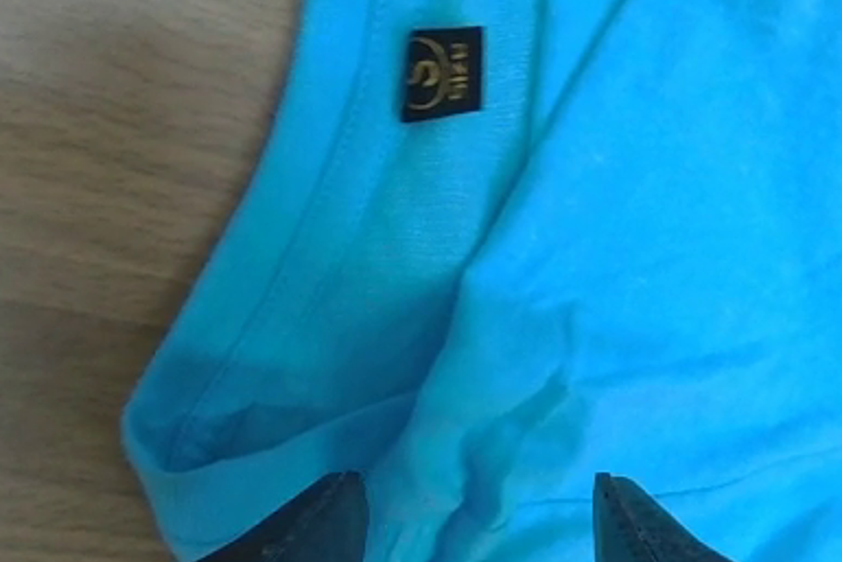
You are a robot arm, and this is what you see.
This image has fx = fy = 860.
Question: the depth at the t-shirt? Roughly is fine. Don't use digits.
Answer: Twenty-one centimetres

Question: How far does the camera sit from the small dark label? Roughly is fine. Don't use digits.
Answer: Sixteen centimetres

